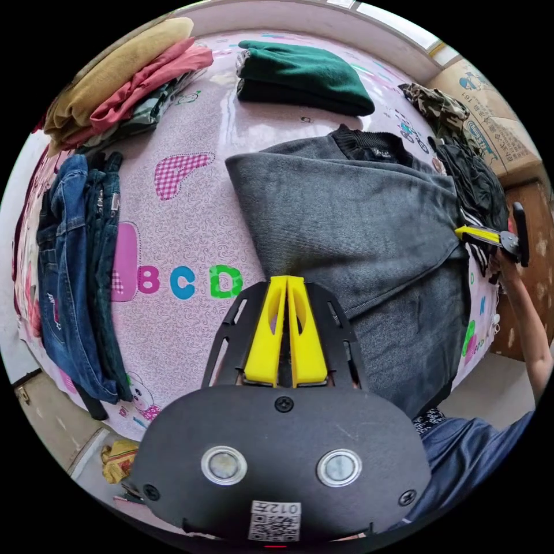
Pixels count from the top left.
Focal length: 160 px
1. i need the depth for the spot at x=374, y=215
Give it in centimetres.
The camera is 20.0 cm from the spot at x=374, y=215.
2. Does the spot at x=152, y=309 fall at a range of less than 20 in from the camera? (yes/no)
yes
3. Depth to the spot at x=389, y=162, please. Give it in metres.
Estimated at 0.223 m.
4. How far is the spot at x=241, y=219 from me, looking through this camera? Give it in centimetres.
It's 19.6 cm away.
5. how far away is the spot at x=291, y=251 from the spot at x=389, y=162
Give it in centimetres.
29.3 cm
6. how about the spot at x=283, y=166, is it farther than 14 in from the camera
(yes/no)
no
